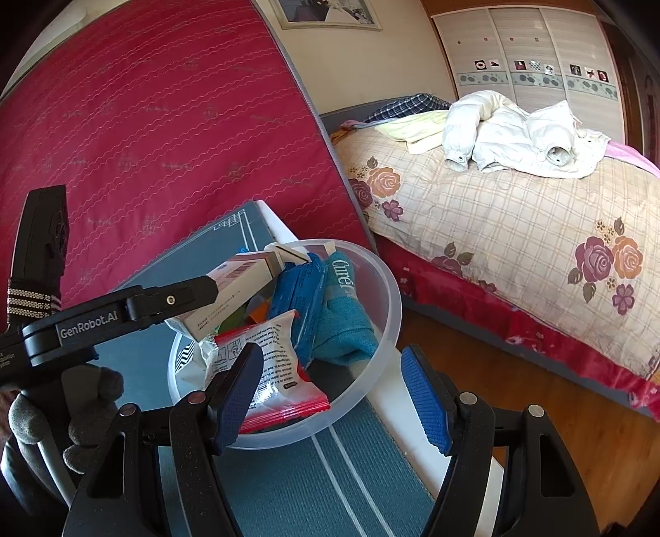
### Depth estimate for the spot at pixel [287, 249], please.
0.225 meters

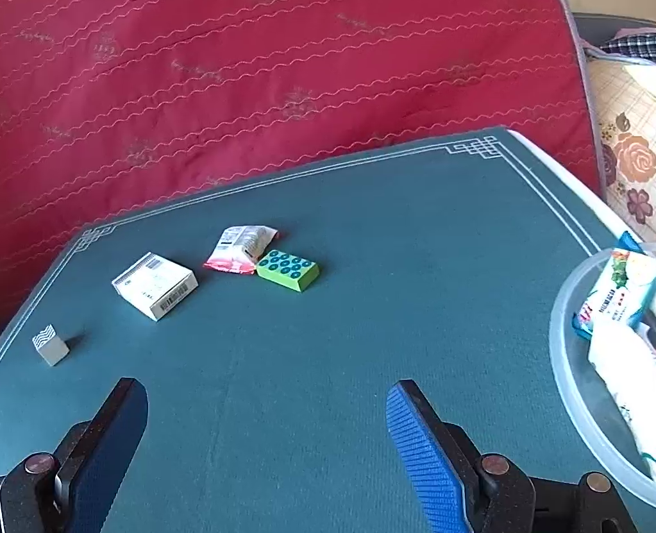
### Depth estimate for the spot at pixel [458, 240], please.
0.380 meters

